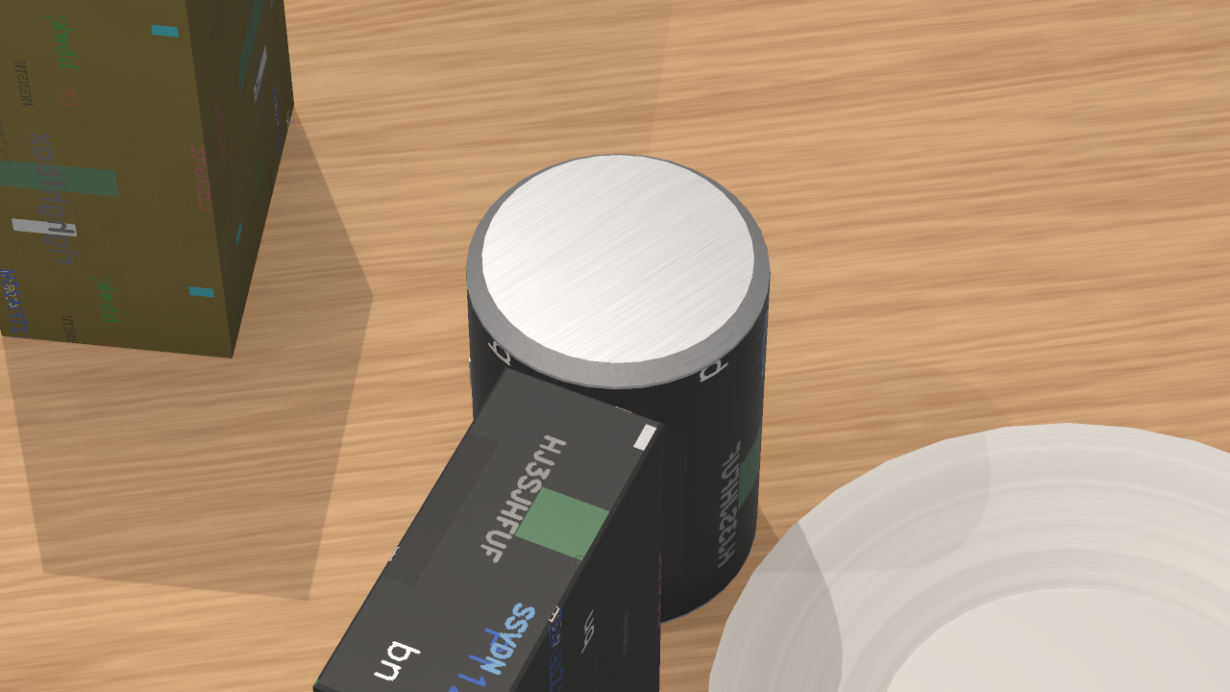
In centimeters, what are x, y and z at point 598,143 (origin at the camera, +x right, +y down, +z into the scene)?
(-0.5, -5.9, 103.8)

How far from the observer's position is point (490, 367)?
0.868 m

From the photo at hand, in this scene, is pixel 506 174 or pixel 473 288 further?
pixel 506 174

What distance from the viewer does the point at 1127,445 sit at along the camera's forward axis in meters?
0.945

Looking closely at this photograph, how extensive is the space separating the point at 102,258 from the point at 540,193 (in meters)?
0.144

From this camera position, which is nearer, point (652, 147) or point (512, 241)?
point (512, 241)

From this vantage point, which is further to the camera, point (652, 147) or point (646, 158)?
point (652, 147)

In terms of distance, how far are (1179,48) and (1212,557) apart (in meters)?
0.193

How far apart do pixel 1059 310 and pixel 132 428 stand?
0.259 meters

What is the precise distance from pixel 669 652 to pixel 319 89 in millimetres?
222

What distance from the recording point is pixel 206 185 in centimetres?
93.1

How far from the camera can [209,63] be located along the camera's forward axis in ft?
3.000

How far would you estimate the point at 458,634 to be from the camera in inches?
27.68

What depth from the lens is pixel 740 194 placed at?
1026mm

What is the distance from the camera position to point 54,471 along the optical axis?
0.964 metres

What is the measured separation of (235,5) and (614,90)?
14.8 cm

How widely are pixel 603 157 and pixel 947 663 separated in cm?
15.9

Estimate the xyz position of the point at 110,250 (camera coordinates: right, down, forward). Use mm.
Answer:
(-135, -26, 957)

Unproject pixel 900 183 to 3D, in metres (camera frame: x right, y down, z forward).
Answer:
(0.082, -0.047, 1.029)

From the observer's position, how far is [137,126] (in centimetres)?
91.6

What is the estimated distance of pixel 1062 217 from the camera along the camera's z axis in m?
1.020
